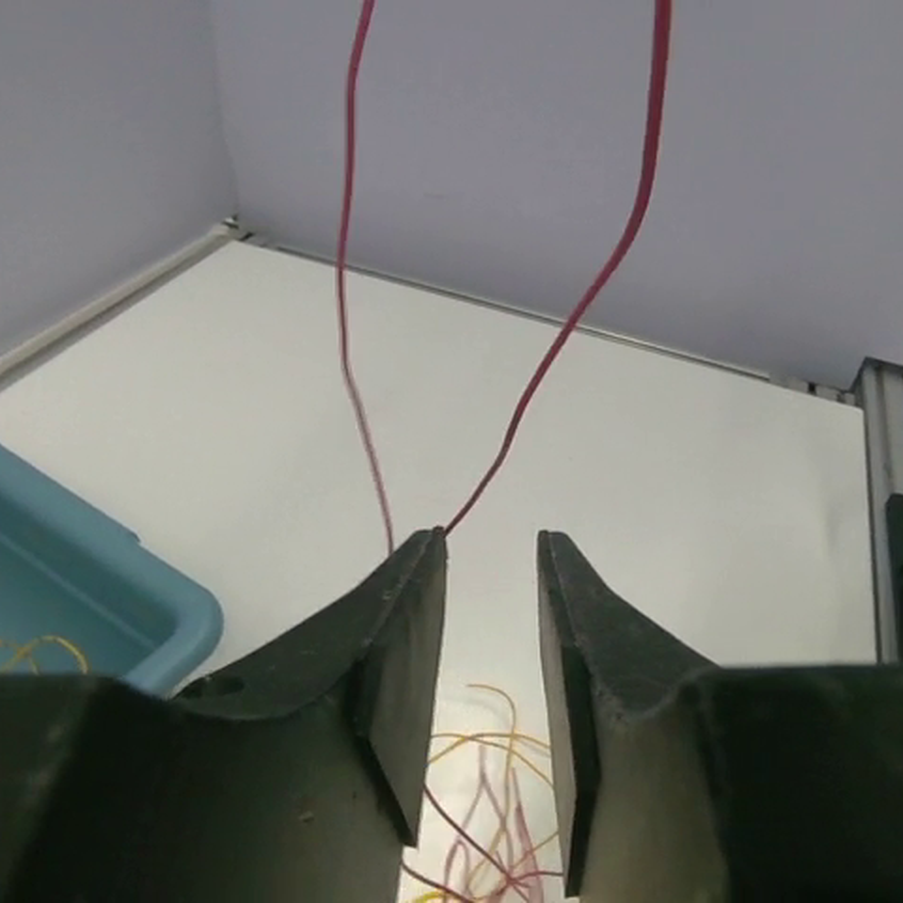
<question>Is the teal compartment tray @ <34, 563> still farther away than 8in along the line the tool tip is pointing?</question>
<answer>No.</answer>
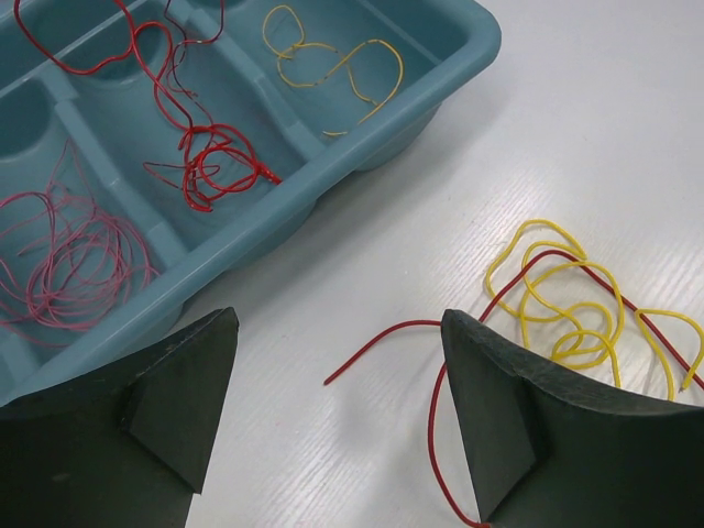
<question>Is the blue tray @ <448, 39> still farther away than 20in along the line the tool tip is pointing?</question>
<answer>No.</answer>
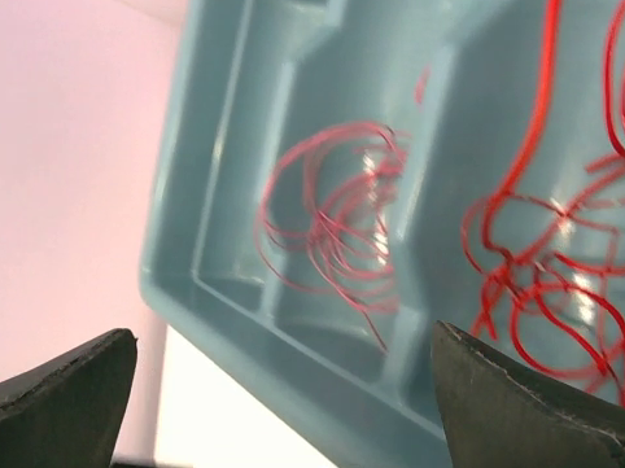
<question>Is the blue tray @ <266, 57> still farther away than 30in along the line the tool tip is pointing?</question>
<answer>No.</answer>
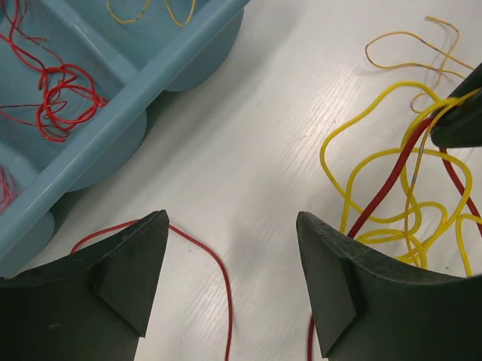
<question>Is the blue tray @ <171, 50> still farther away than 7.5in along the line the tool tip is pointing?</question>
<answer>No.</answer>
